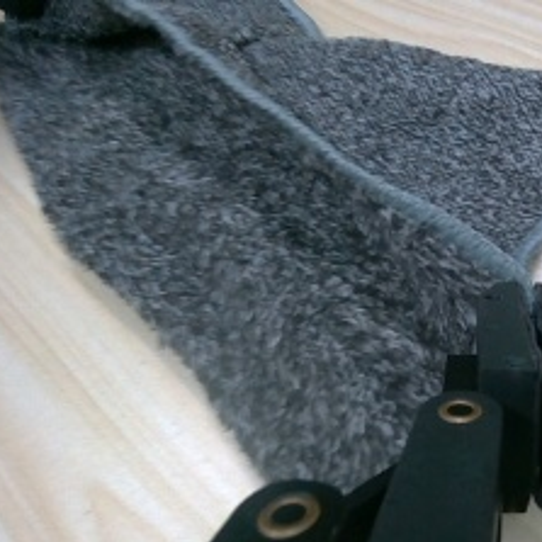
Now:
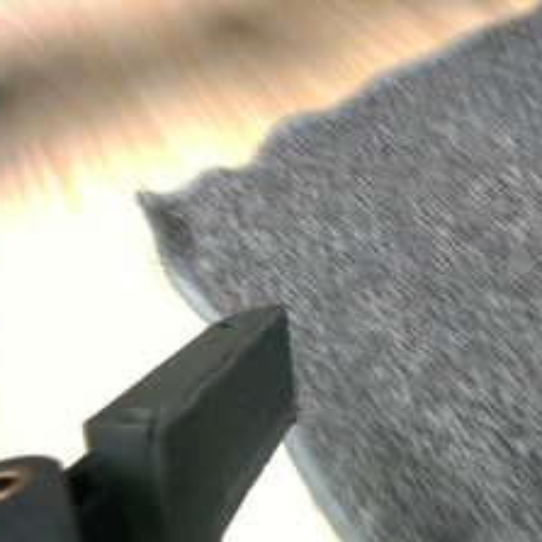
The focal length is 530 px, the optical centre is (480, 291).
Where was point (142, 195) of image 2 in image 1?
out of view
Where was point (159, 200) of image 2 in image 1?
out of view
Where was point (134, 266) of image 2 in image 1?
out of view
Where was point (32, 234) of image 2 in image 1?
out of view
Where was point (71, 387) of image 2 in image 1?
out of view
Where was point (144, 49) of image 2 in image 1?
out of view
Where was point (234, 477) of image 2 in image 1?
on the gripper
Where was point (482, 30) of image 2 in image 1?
out of view
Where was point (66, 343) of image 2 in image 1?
out of view
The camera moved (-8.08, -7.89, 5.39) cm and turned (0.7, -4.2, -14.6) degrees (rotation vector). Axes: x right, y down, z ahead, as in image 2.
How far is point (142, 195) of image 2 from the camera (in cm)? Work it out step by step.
Match in image 1: out of view, so can't triangulate
Depth by eye ≈ 18.6 cm
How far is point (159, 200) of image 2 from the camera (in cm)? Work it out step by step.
Match in image 1: out of view, so can't triangulate
Depth by eye ≈ 18.4 cm
